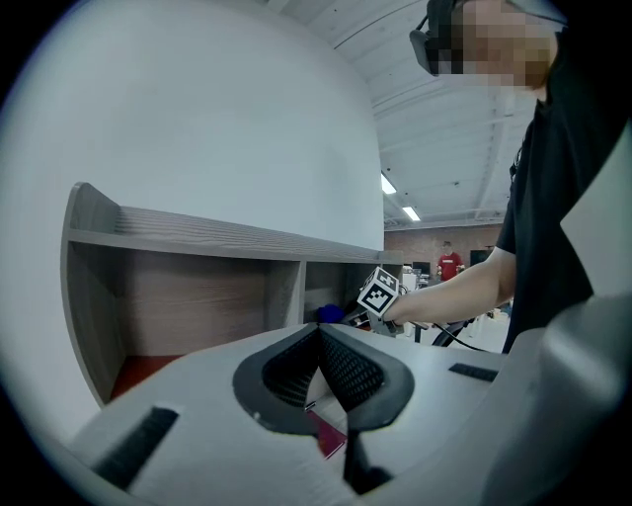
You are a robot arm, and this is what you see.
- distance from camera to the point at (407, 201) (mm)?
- 3369 mm.
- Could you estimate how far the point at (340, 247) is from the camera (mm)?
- The point at (340, 247) sits about 497 mm away.
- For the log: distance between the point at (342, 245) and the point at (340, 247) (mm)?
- They're about 15 mm apart.
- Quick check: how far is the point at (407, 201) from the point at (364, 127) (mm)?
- The distance is about 3388 mm.
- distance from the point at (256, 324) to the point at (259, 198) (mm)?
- Best guess: 289 mm.
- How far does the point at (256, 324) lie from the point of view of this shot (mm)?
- The depth is 307 mm.
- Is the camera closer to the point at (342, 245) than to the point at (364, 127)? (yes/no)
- yes
